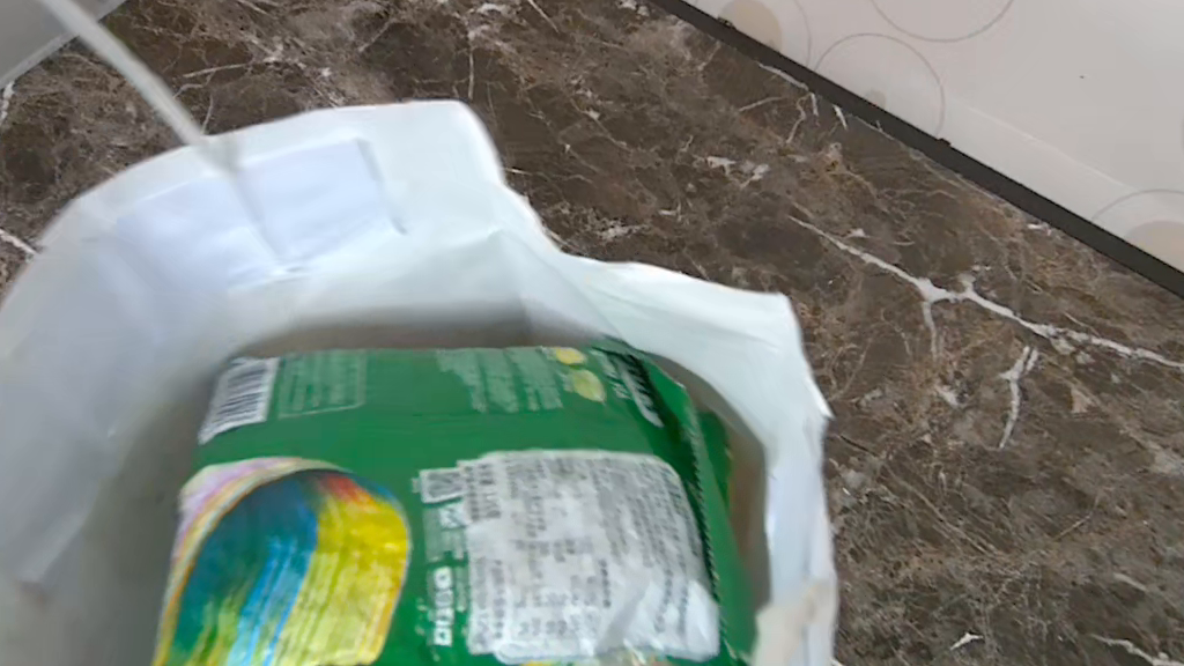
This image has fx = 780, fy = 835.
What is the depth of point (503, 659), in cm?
17.1
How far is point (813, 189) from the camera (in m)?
0.534
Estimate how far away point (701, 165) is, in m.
0.540
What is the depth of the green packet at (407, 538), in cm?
17.9
